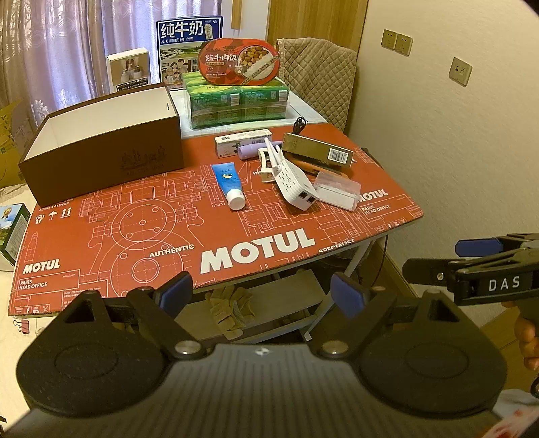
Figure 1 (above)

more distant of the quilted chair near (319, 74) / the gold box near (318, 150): The quilted chair
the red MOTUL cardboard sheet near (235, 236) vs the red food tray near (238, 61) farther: The red food tray
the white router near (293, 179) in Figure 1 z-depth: 0.40 meters
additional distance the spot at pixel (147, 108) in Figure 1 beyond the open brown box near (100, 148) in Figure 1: 0.21 meters
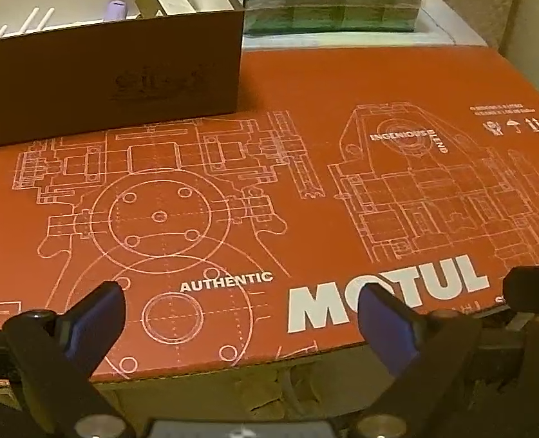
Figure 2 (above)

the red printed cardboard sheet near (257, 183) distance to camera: 0.43 meters
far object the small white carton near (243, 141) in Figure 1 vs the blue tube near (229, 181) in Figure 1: The small white carton
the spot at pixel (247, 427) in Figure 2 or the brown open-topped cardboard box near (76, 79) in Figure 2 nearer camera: The spot at pixel (247, 427) in Figure 2
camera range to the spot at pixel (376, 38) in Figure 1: 0.88 meters
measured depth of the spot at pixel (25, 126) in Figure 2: 0.41 meters
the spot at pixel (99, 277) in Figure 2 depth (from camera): 0.34 meters
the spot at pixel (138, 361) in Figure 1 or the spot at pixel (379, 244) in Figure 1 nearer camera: The spot at pixel (138, 361) in Figure 1
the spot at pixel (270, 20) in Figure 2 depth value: 0.59 meters
